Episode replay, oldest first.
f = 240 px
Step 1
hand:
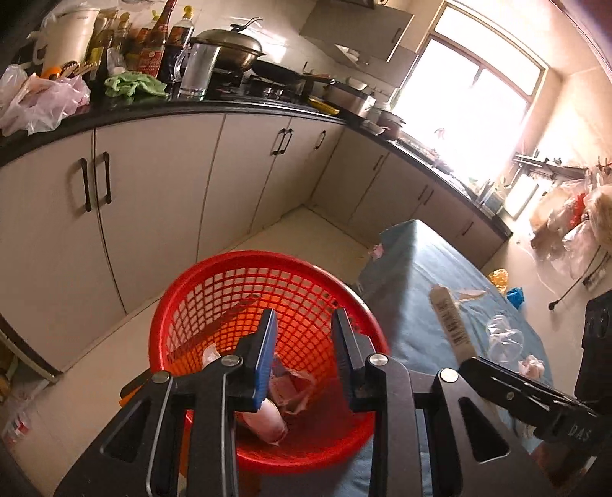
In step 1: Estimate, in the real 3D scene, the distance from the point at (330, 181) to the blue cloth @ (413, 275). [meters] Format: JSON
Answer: {"estimate_m": 1.48}
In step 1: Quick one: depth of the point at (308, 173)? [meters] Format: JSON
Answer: {"estimate_m": 1.47}
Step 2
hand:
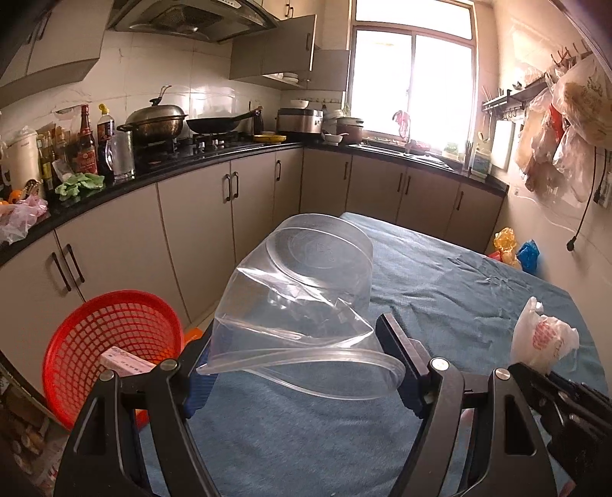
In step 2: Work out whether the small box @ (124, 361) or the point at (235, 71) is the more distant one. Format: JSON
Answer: {"estimate": "point at (235, 71)"}
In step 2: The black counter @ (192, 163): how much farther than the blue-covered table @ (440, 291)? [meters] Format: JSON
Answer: {"estimate_m": 0.45}
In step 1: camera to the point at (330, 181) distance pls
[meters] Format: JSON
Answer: {"estimate_m": 1.71}
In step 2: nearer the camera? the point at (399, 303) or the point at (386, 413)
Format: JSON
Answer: {"estimate": "point at (386, 413)"}
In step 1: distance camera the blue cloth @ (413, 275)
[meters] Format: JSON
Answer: {"estimate_m": 0.34}
